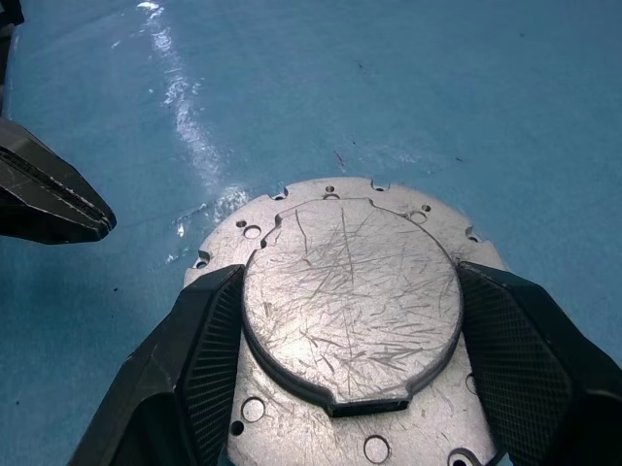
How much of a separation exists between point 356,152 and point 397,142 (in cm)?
2.4

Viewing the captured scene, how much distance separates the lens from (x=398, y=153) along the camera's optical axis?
19.5 centimetres

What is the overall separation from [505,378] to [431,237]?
1.59 inches

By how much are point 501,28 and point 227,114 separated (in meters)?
0.209

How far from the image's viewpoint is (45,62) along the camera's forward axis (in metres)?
0.259

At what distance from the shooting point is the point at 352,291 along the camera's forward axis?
3.69 inches

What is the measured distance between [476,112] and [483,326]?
0.168 metres

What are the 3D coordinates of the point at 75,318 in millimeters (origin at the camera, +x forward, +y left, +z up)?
(142, 86, -32)

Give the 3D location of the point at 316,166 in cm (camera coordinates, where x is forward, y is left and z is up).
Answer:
(18.9, -0.5, 3.2)

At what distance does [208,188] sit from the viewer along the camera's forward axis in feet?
0.588

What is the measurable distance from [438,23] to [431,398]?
0.924 feet

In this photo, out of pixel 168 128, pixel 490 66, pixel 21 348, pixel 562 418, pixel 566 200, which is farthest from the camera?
pixel 490 66

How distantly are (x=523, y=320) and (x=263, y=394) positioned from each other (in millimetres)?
55

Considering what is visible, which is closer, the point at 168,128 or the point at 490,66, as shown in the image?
the point at 168,128

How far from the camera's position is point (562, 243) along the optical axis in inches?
6.33

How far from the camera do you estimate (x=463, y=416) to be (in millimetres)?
80

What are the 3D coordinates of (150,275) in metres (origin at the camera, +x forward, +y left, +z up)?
(0.152, 0.062, -0.017)

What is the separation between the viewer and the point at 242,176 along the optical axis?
0.604ft

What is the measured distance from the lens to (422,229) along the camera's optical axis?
106 millimetres

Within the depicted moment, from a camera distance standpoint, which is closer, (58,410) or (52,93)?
(58,410)

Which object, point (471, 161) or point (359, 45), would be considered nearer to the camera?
point (471, 161)

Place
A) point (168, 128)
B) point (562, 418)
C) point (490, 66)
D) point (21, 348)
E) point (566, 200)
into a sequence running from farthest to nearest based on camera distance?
point (490, 66) > point (168, 128) > point (566, 200) > point (21, 348) > point (562, 418)

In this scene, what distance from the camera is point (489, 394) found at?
0.260 feet
